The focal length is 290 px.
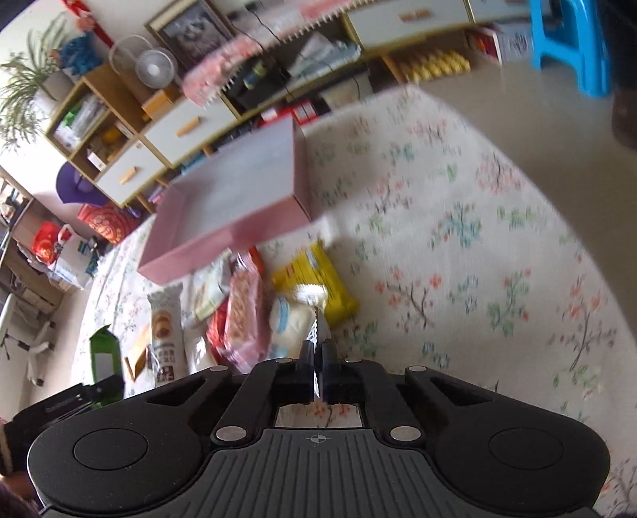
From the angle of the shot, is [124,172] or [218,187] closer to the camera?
[218,187]

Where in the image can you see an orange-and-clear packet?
(244, 310)

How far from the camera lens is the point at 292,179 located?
0.950ft

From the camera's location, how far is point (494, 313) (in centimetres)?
18.0

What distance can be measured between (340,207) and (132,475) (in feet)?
0.960

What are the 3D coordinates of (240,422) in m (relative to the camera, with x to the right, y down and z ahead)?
(-0.018, 0.033, 0.060)

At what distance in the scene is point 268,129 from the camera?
16.00 inches

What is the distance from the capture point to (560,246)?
170mm

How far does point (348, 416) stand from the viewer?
0.190 metres

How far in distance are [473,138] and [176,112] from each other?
108.1 centimetres

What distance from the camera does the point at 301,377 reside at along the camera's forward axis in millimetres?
91

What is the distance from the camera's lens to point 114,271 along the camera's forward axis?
0.510m

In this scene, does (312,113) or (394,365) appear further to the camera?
(312,113)

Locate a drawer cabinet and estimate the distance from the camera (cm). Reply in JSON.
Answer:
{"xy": [179, 132], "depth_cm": 98.7}

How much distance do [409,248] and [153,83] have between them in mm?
1260

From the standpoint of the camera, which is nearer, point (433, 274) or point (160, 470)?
point (160, 470)

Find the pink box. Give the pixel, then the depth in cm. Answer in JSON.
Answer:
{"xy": [239, 199], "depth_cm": 40.3}

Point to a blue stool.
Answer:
[569, 44]

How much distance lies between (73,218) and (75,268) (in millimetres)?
320

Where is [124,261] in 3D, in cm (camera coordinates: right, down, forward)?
(-39.2, -2.6, 50.5)

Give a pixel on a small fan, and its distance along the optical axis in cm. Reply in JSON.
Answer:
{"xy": [153, 70], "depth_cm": 84.4}

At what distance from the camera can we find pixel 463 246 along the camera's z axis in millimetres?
216
